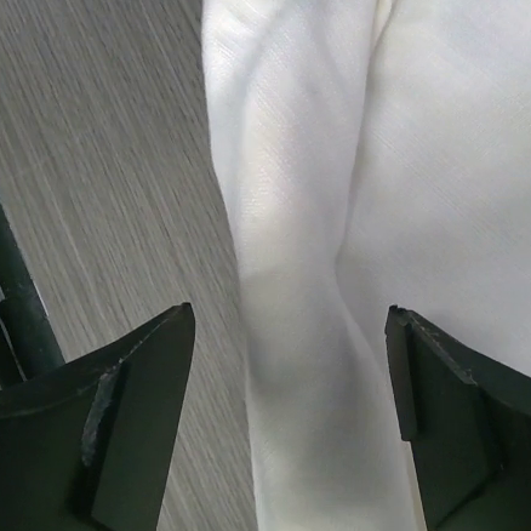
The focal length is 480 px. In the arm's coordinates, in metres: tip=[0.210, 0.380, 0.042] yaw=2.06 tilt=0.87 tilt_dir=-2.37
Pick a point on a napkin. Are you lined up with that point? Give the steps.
Napkin: pixel (297, 374)
Going straight down, the gripper lands at: (301, 315)
Offset right in the image ~ -0.002 m
Offset up in the image ~ -0.021 m
Image right, in the arm's axes = (cos(yaw), sin(yaw)) = (cos(2.06), sin(2.06)) = (-0.470, 0.883)
Image up, in the arm's axes = (-sin(yaw), cos(yaw)) = (-0.883, -0.470)
Move = offset right * image right + offset up * image up = -0.002 * (-0.470, 0.883) + (-0.021) * (-0.883, -0.470) = (0.019, 0.008) m
Target = tip + move = (0.210, 0.380) + (0.019, 0.008) = (0.229, 0.388) m
Length of the move = sqrt(0.019**2 + 0.008**2) = 0.021 m
Lined up (within 0.02 m)? 0.021 >= 0.02, so no
